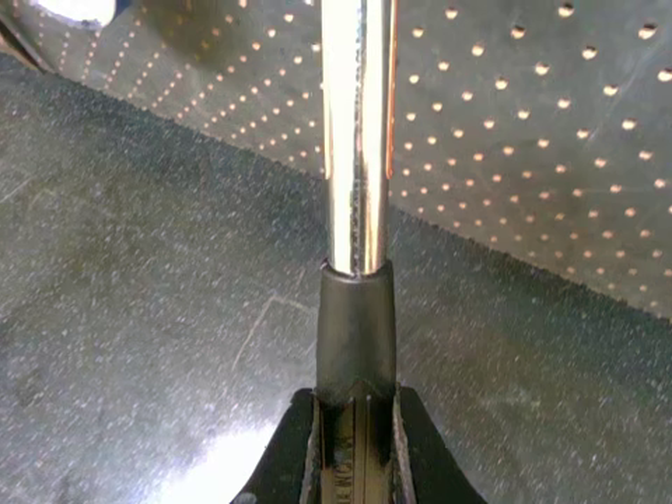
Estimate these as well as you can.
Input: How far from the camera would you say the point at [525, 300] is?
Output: About 292 mm.
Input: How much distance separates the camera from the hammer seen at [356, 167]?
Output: About 68 mm.
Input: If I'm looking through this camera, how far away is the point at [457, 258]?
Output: About 309 mm.
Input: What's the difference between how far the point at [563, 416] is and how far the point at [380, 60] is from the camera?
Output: About 205 mm.
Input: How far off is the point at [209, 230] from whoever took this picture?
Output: About 346 mm.
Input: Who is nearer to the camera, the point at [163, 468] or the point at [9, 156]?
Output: The point at [163, 468].
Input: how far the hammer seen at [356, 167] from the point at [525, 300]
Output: About 258 mm.
